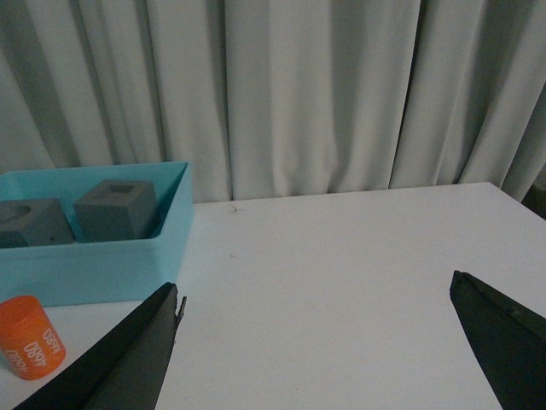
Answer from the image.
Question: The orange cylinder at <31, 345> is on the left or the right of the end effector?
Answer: left

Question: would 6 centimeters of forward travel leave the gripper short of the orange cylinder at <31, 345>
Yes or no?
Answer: yes

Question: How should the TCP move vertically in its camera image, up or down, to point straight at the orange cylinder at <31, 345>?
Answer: down

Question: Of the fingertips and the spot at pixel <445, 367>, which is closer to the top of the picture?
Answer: the fingertips

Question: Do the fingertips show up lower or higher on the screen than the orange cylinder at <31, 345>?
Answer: higher

